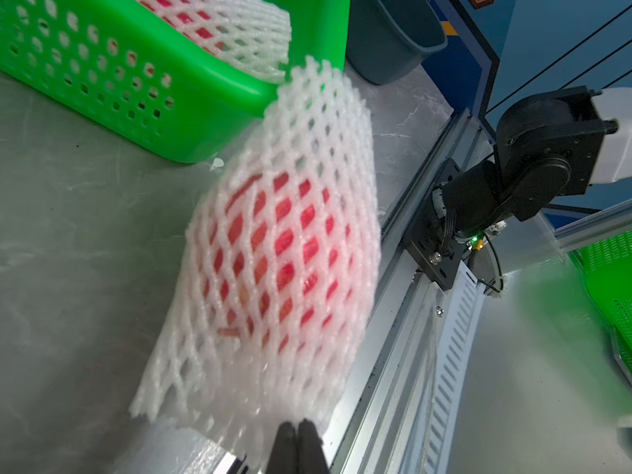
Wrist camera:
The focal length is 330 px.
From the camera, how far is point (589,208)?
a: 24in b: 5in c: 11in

a

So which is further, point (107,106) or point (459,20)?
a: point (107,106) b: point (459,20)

b

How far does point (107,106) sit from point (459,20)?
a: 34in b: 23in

b

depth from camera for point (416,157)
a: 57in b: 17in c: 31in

b

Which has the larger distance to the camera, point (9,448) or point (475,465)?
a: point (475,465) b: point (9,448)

a

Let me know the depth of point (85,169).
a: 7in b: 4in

a

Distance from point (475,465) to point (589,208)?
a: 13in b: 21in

b

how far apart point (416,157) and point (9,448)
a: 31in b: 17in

b

